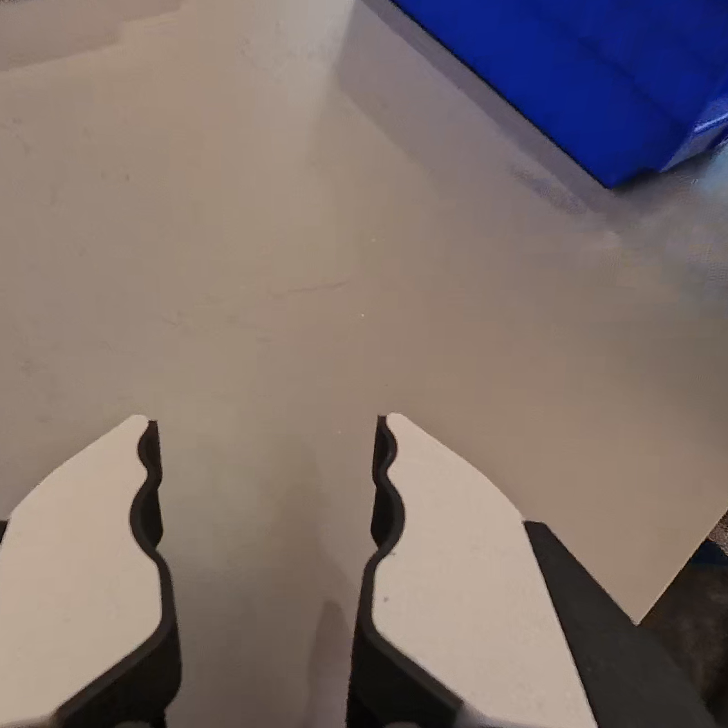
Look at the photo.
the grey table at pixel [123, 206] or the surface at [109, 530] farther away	The grey table at pixel [123, 206].
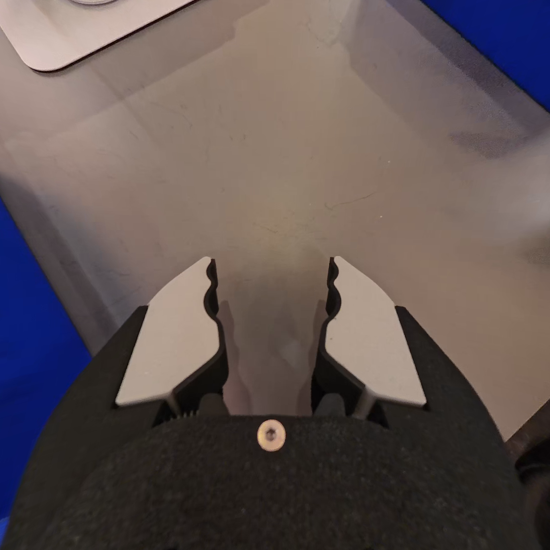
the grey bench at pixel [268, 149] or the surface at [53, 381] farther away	The grey bench at pixel [268, 149].
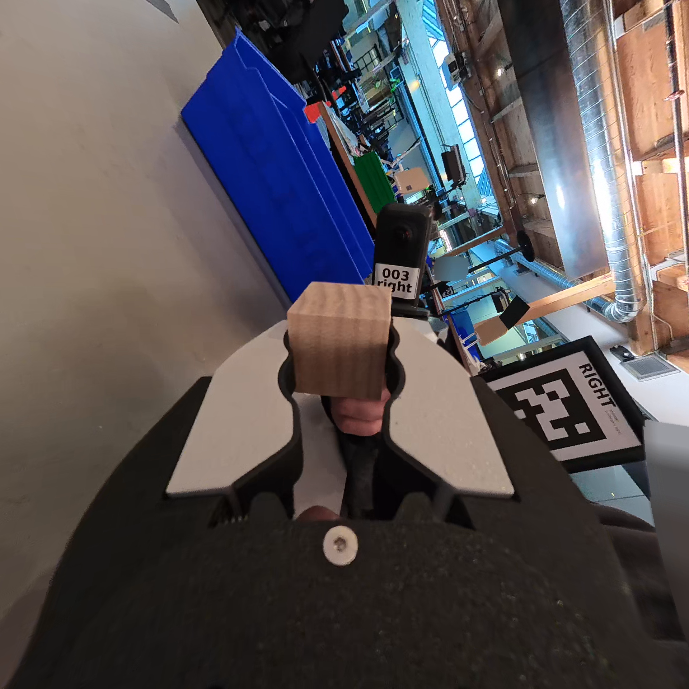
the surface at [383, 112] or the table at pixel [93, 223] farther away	The surface at [383, 112].
